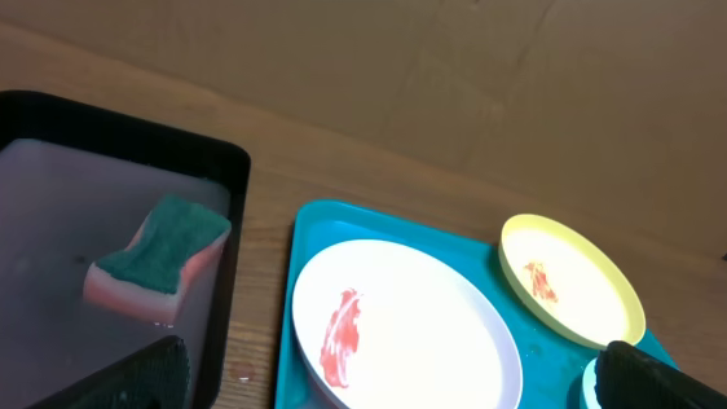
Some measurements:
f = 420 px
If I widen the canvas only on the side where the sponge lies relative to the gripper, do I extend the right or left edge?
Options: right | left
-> left
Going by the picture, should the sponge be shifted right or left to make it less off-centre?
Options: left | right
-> right
